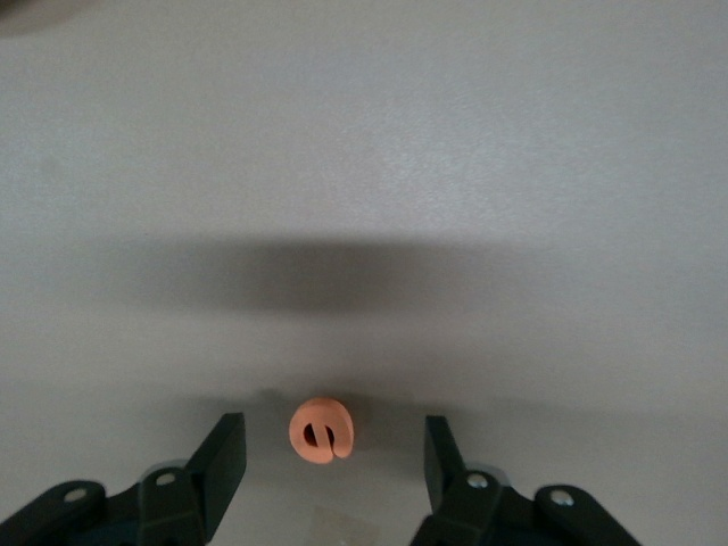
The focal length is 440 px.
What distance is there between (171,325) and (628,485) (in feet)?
0.664

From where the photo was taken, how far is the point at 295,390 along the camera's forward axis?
18.6cm

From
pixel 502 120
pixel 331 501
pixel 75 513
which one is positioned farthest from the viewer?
pixel 331 501

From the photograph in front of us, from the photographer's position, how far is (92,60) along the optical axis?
0.176 meters

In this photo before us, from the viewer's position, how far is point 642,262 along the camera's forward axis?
0.559 feet

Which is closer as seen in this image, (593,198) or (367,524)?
(593,198)

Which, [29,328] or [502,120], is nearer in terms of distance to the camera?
[502,120]

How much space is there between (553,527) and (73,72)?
0.227 m

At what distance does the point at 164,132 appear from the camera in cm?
17.7

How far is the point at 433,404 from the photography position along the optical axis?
0.182m

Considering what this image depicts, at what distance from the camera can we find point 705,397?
0.573 ft

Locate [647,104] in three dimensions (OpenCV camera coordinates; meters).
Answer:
(0.106, -0.064, 0.164)

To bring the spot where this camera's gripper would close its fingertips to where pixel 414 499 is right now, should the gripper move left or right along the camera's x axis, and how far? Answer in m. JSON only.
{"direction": "right", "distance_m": 0.031}

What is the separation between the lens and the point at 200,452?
12.7cm

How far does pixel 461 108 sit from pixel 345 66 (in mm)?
48

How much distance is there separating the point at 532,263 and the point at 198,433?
15.8cm

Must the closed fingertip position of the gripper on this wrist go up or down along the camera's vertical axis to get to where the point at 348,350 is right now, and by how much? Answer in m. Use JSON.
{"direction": "up", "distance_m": 0.028}

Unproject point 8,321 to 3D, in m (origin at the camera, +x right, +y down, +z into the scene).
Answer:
(-0.157, 0.020, 0.191)

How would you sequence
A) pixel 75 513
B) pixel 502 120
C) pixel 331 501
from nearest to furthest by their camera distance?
pixel 75 513, pixel 502 120, pixel 331 501

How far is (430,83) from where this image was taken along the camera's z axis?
16.8 centimetres

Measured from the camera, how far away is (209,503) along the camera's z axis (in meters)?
0.121

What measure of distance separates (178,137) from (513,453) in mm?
189

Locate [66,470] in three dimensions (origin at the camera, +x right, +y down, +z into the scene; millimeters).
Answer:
(-136, 88, 197)

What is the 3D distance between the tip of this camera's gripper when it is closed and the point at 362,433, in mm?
25

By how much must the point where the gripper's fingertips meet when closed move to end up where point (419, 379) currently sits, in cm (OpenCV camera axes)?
(3.2, -1.7, 1.8)

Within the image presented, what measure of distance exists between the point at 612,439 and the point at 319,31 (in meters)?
0.201

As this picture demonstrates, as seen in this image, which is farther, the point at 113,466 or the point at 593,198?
the point at 113,466
